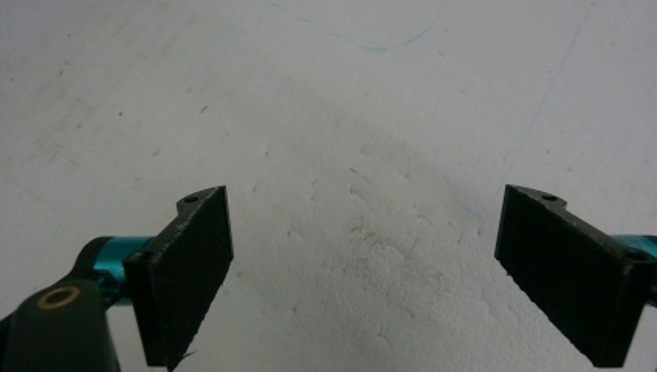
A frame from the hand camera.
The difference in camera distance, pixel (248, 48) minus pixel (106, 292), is 0.124 m.
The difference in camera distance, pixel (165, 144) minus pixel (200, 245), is 0.092 m.
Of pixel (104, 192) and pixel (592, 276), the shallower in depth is pixel (592, 276).
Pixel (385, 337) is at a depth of 0.145 m.
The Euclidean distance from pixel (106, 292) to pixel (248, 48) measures 0.158 m.
